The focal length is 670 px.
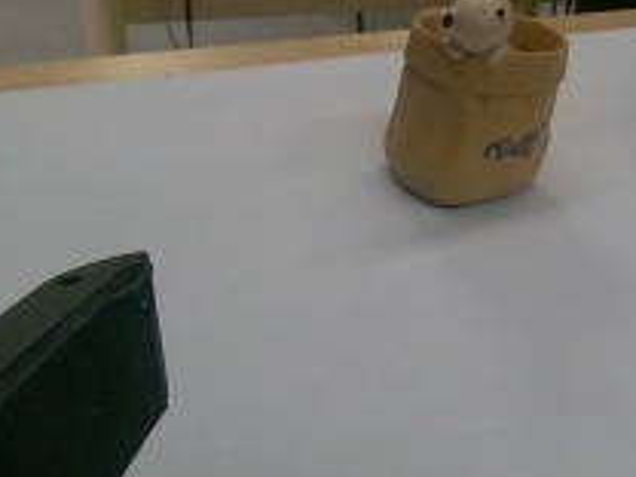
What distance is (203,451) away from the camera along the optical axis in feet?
0.679

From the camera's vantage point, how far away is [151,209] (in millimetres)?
318

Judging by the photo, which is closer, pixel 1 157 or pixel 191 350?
pixel 191 350

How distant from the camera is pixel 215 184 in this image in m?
0.339

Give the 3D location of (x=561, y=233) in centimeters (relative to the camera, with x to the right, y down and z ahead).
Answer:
(11.8, -0.2, 31.1)

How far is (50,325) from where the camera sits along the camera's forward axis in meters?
0.075

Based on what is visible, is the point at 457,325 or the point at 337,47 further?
the point at 337,47

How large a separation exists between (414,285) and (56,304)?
20.7cm

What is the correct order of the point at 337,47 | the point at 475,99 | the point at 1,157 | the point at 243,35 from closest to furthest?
the point at 475,99, the point at 1,157, the point at 337,47, the point at 243,35

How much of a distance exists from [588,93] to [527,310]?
0.262m

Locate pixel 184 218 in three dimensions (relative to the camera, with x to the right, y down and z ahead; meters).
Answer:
(-0.058, -0.009, 0.312)

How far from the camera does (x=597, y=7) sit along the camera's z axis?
1.563m

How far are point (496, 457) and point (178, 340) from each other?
119mm

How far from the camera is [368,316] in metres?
0.259

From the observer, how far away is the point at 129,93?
426mm

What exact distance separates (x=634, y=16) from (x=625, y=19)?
2.8 centimetres

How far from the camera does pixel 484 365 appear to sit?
0.778ft

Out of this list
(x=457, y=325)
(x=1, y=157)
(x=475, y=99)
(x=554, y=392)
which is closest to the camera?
(x=554, y=392)

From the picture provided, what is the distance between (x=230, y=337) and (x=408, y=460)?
8.1 cm

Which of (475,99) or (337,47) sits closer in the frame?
(475,99)

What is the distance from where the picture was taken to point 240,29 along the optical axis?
245.9 centimetres

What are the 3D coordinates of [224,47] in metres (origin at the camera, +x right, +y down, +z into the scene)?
(-0.070, -0.149, 0.545)
